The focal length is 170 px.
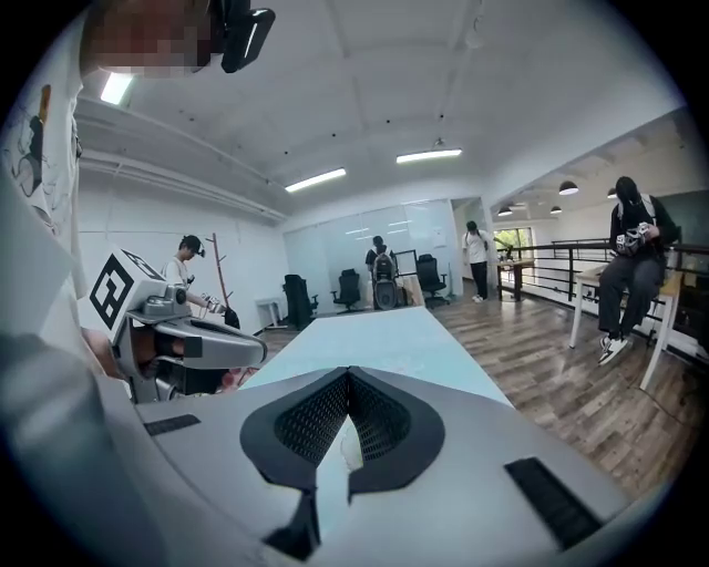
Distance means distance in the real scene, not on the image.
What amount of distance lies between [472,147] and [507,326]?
3868 millimetres

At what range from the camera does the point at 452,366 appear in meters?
0.455

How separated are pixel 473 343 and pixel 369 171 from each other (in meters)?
3.961

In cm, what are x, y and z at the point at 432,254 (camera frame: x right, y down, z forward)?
(175.4, -64.3, 352.4)

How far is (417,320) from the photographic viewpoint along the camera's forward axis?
88.6 cm

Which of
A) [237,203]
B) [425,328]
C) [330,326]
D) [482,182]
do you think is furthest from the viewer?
[482,182]

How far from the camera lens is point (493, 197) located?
2.917 meters

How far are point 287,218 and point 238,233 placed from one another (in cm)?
140.9

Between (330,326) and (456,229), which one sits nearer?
(330,326)

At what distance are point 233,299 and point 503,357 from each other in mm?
3945

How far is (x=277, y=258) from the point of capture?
12.827ft

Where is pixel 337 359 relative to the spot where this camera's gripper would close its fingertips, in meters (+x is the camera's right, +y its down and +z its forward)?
(-0.062, 0.255, 0.527)

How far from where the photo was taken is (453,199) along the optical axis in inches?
131.40

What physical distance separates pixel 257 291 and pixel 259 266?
1.863 feet

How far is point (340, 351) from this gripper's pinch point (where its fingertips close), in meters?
0.641

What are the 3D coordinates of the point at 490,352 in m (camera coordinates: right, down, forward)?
(1.424, 0.736, 1.394)

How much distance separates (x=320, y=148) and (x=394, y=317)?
3.507 m

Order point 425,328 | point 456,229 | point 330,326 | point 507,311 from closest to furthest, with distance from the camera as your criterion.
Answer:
1. point 425,328
2. point 330,326
3. point 507,311
4. point 456,229

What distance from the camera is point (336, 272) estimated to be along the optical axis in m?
3.913

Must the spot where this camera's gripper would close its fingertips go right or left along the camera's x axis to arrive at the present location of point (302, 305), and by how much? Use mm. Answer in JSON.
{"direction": "left", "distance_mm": 927}

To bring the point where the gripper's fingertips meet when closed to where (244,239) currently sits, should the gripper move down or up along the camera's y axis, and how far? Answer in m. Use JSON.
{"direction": "up", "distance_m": 0.934}

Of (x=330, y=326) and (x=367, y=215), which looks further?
(x=367, y=215)

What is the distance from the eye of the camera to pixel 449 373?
0.425m

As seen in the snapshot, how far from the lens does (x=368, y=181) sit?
3540 millimetres

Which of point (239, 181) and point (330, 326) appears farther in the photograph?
point (239, 181)

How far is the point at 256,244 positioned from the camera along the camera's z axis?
3.318 metres

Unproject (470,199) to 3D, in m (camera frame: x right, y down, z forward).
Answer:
(2.825, -2.026, 3.356)
